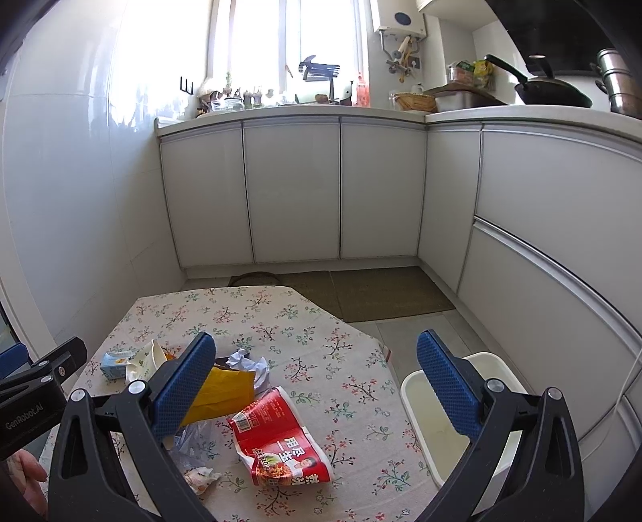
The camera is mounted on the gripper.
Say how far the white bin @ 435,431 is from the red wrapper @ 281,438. 39.6 centimetres
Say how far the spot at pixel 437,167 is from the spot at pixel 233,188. 87.2 centimetres
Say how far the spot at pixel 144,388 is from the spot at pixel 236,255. 111.0 centimetres
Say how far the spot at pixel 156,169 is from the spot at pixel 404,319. 120.8 centimetres
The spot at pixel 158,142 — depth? 84.0 centimetres
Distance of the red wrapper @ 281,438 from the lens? 24.1 centimetres
